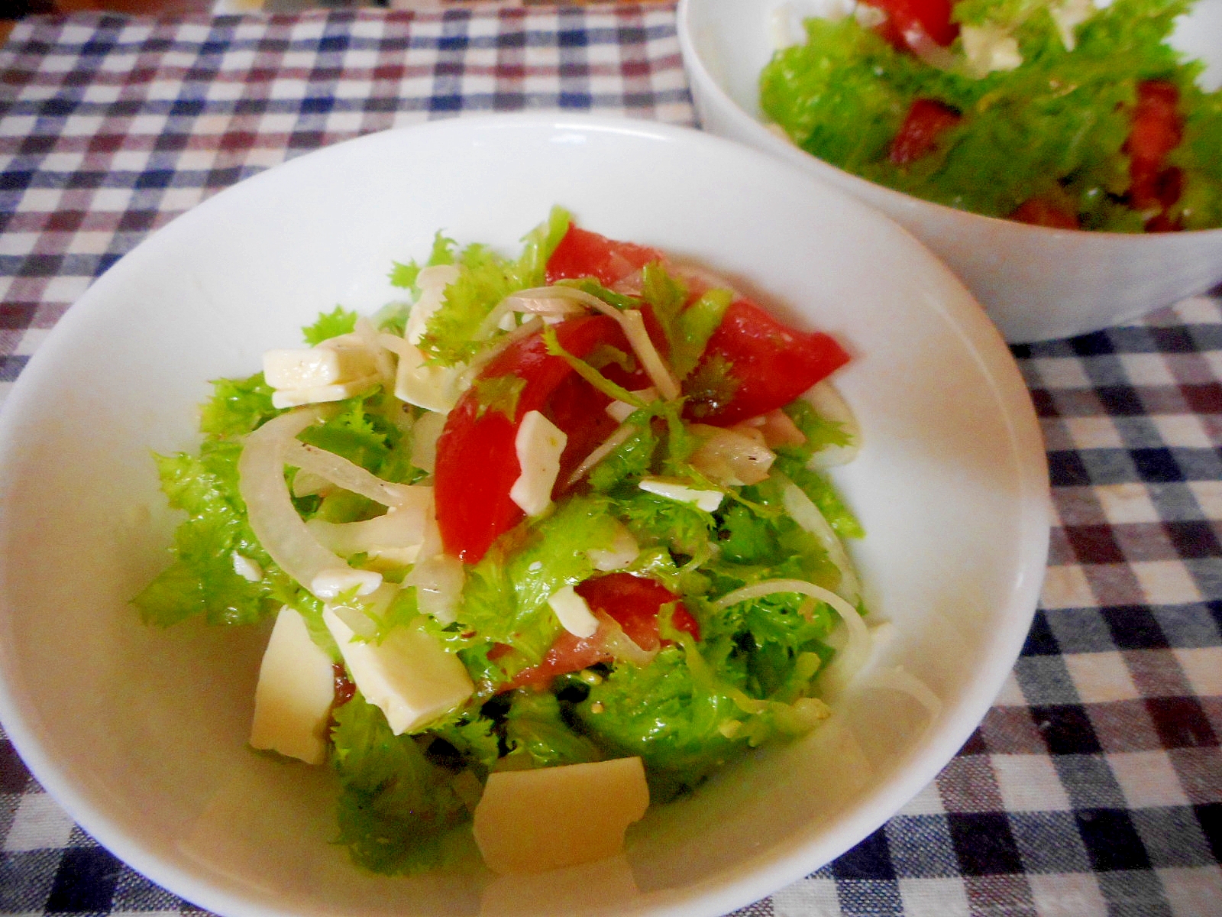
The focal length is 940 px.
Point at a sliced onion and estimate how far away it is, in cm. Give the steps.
Location: (281, 507)
Edge pixels: (260, 427), (321, 596)
Span in the image = sqrt((321 - 260)^2 + (596 - 427)^2) = 180 px
True span: about 3.3 cm
Depth = focal length * true span / span in the image = 940 * 3.3 / 180 = 17.2 cm
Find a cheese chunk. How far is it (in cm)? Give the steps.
Location: (559, 814)
Edge pixels: (476, 837), (648, 790)
Span in the image = sqrt((648 - 476)^2 + (837 - 790)^2) = 178 px
True span: about 2.9 cm
Depth = focal length * true span / span in the image = 940 * 2.9 / 178 = 15.3 cm
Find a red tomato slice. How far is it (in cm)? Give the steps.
Location: (494, 433)
Edge pixels: (443, 545), (596, 315)
Span in the image = sqrt((596 - 443)^2 + (545 - 315)^2) = 276 px
True span: about 4.9 cm
Depth = focal length * true span / span in the image = 940 * 4.9 / 276 = 16.7 cm
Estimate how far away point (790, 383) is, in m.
0.191
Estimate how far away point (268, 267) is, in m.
0.208
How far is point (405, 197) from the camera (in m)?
0.216
